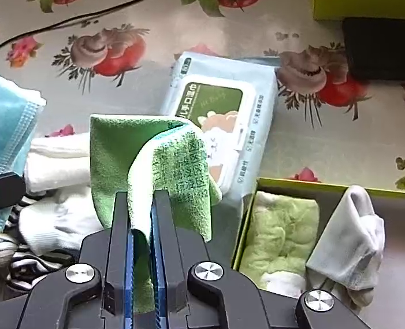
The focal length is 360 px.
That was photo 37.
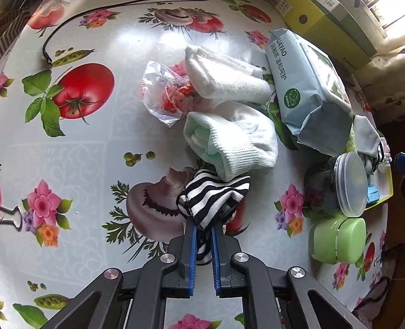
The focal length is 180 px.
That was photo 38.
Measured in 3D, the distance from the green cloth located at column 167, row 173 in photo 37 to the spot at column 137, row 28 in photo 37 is 12.5 in.
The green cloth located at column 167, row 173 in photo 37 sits 5.2 in from the camera.
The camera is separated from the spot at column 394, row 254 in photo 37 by 10.5 in.
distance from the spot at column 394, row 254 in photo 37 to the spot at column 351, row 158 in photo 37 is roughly 3.8 in
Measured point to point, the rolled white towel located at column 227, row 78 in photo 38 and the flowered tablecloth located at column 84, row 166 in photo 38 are 5.2 in apart.
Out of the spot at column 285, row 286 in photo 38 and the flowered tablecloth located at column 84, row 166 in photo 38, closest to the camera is the spot at column 285, row 286 in photo 38.
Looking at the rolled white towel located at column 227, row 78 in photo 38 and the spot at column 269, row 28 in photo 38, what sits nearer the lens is the rolled white towel located at column 227, row 78 in photo 38.
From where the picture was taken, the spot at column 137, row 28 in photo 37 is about 15.6 in away.
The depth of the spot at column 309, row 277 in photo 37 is 10.2 in.
